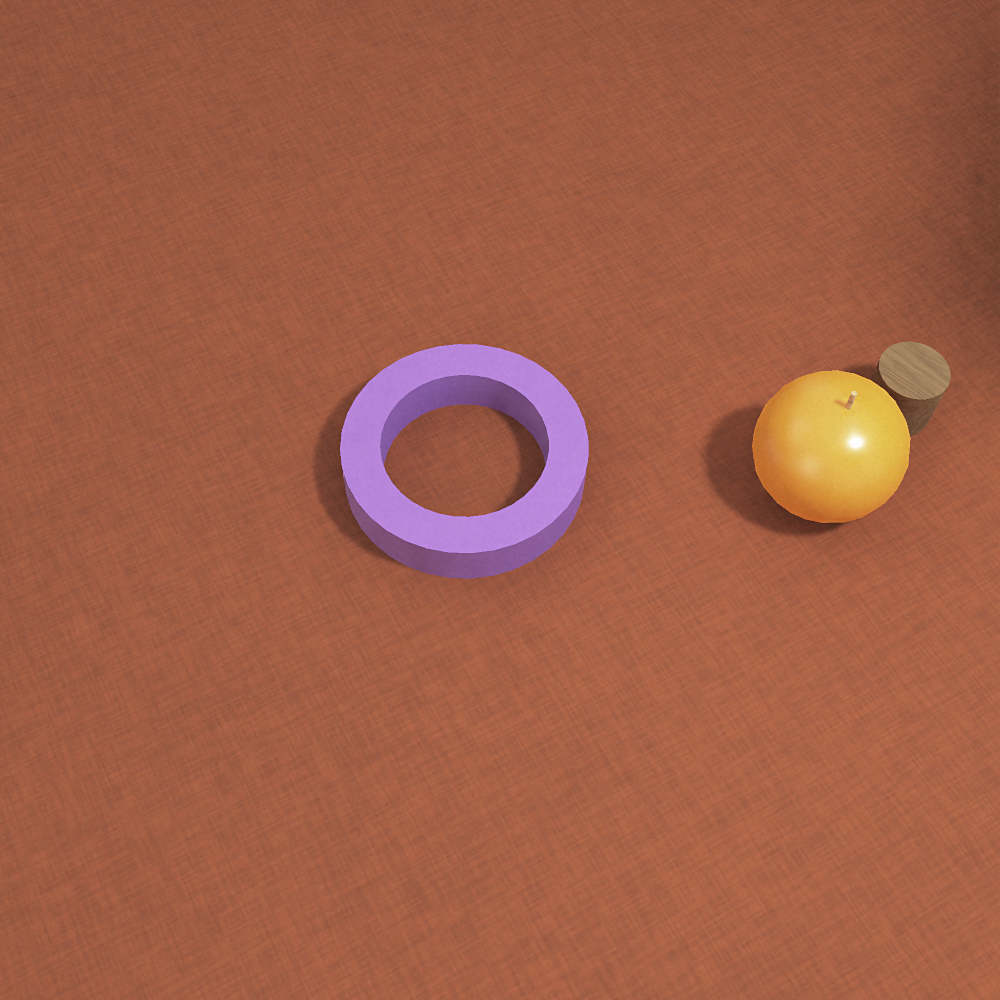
Point [381, 434] from the cylinder at [913, 380], distance? I need it in cm.
24.5 cm
What's the length of the vector from point [894, 456] to point [770, 477]? I need it in cm.
5.3 cm
what is distance of the cylinder at [913, 380] to the camera
I need it in cm.
58.9 cm
Point [372, 489] is how far from the camera? I need it in cm.
56.3 cm
Is point [381, 434] less than 30 cm out from the lens?
No
What's the range from the camera to point [366, 464]? I need it in cm.
57.0 cm
